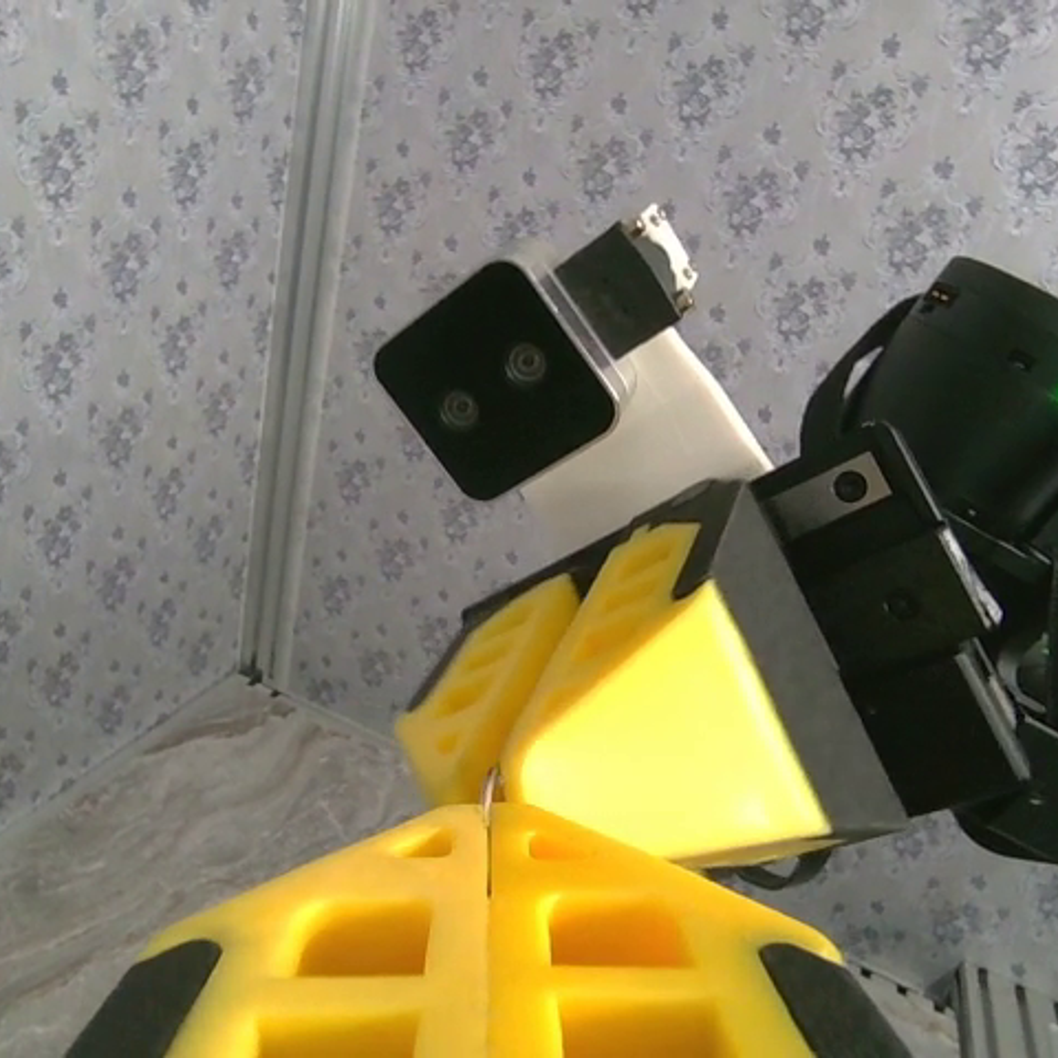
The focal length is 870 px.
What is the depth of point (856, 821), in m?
0.12
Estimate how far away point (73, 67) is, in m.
0.52
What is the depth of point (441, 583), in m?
0.85
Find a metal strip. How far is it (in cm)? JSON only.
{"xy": [344, 42], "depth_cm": 69.9}
